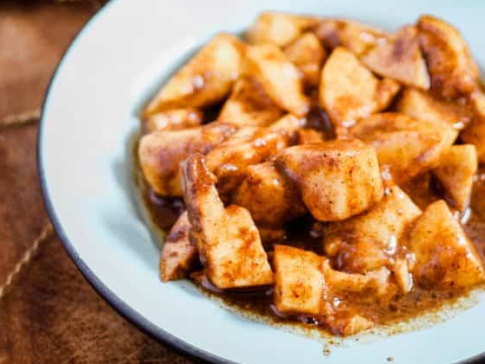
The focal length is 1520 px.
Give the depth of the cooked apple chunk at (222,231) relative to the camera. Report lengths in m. approx. 0.485 m
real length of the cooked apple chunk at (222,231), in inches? approx. 1.8 in
